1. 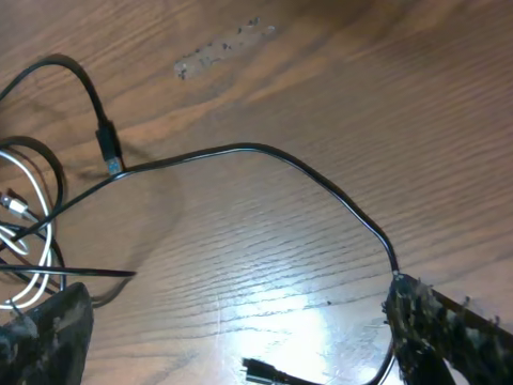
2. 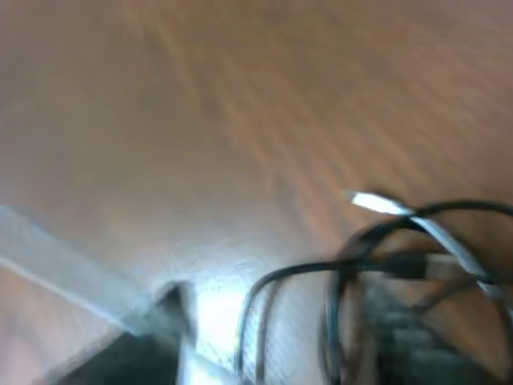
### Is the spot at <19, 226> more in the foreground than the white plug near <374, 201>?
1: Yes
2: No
2: No

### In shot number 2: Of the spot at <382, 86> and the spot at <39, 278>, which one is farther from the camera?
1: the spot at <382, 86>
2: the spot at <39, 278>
2: the spot at <39, 278>

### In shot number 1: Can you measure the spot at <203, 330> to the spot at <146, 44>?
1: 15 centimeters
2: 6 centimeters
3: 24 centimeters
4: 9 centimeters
3: 24 centimeters

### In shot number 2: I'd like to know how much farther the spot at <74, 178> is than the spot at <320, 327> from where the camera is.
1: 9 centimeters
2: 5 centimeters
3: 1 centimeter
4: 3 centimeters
1: 9 centimeters

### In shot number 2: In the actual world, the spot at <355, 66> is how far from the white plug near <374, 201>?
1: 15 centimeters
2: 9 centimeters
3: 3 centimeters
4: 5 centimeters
2: 9 centimeters

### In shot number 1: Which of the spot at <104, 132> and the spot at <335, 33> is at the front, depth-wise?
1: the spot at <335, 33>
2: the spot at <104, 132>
1: the spot at <335, 33>

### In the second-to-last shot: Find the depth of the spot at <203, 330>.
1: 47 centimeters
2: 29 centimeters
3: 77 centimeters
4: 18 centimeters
2: 29 centimeters

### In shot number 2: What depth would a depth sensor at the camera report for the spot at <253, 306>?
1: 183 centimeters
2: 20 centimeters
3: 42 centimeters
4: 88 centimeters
2: 20 centimeters

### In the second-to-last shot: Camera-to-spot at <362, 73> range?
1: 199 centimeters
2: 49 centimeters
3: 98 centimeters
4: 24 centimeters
4: 24 centimeters

